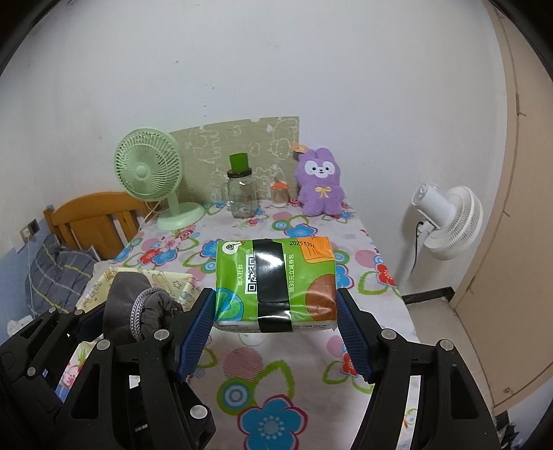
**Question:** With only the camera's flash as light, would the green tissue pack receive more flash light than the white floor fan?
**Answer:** Yes

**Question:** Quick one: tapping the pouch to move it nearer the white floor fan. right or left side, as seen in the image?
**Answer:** Left

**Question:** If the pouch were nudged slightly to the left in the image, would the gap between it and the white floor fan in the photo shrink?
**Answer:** No

